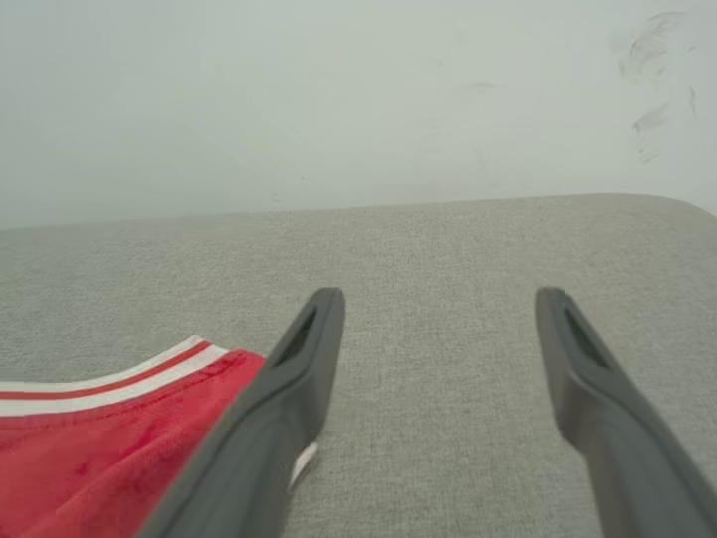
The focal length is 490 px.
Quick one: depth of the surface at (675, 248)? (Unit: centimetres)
About 36 cm
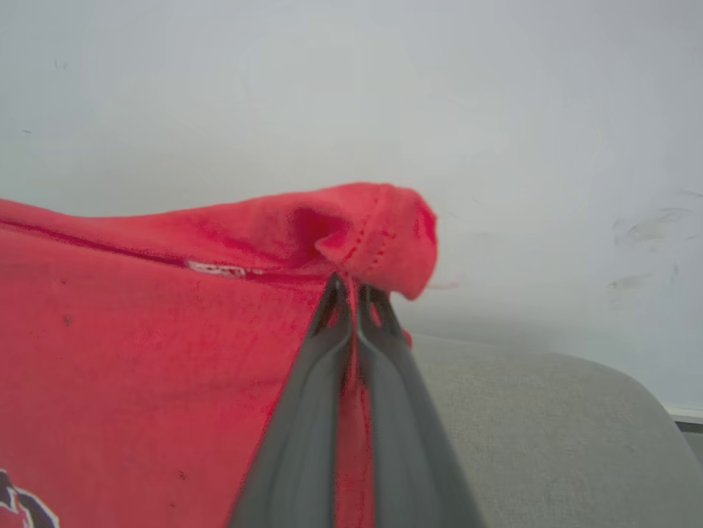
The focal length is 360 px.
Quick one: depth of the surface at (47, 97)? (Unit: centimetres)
About 44 cm
